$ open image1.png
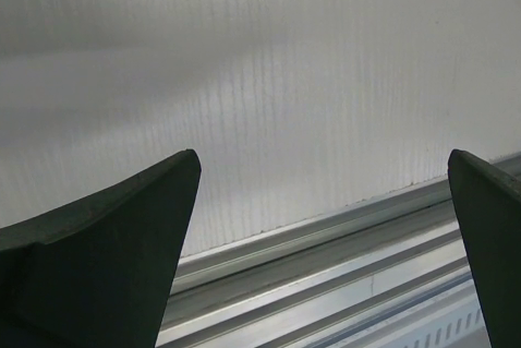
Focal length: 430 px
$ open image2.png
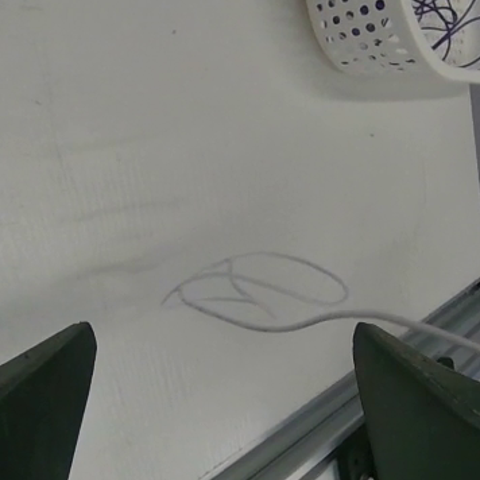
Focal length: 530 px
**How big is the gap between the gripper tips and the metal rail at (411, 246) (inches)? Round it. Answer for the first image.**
7

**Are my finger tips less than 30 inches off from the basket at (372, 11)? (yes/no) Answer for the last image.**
yes

